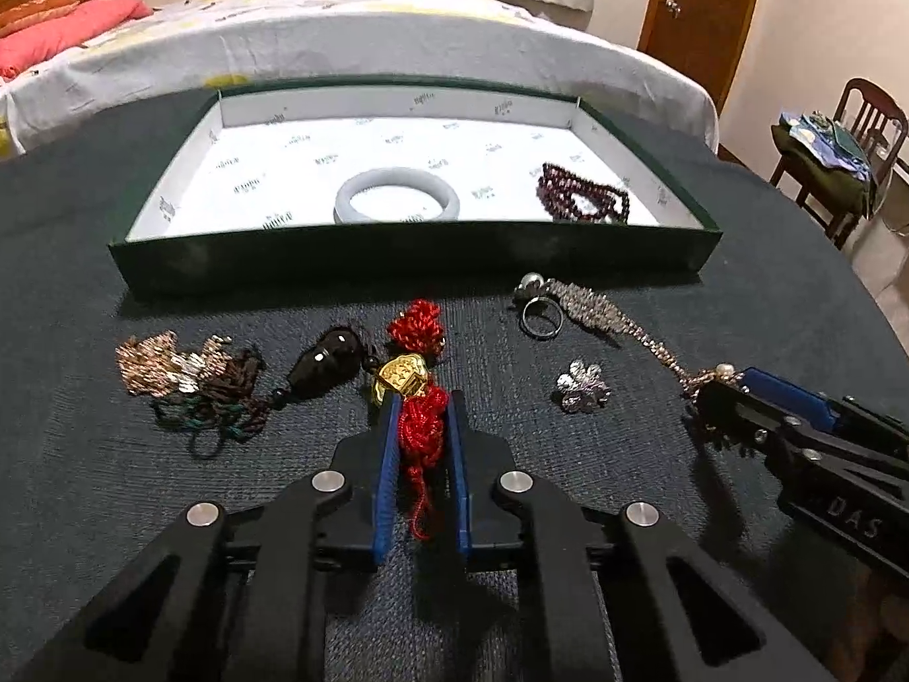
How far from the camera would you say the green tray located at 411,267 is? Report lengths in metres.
0.176 m
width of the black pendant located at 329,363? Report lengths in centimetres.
1.7 cm
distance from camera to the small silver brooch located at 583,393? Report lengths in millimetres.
144 mm
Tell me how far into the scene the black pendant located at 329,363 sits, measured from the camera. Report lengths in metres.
0.139 m
